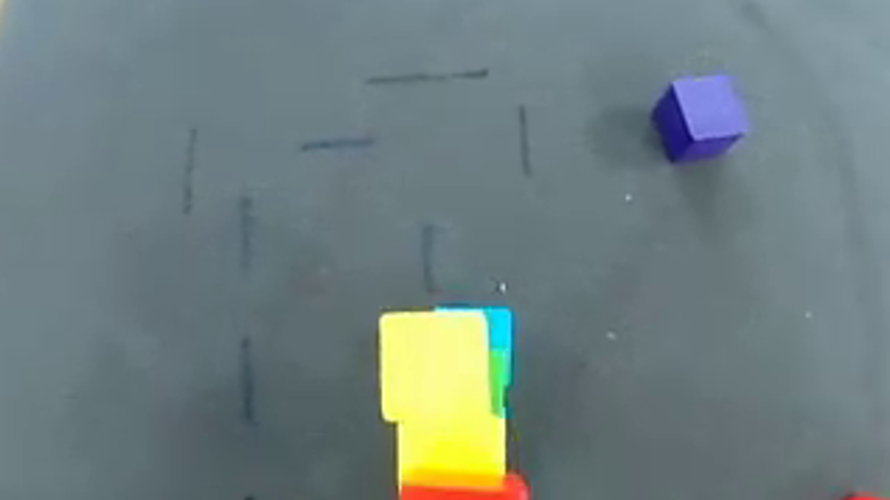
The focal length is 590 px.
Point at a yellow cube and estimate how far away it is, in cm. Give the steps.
Position in the image: (433, 349)
Endpoints: (435, 313), (435, 422)
Apparent size = 422 − 313 = 109 px
Physical size ≈ 3.1 cm
Distance from the camera = focal length × physical size ÷ apparent size = 590 × 3.1 ÷ 109 = 16.8 cm
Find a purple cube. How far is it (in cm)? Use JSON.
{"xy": [700, 122], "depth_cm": 23.4}
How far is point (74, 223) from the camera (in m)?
0.262
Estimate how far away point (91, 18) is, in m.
0.276
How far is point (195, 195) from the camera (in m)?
0.263
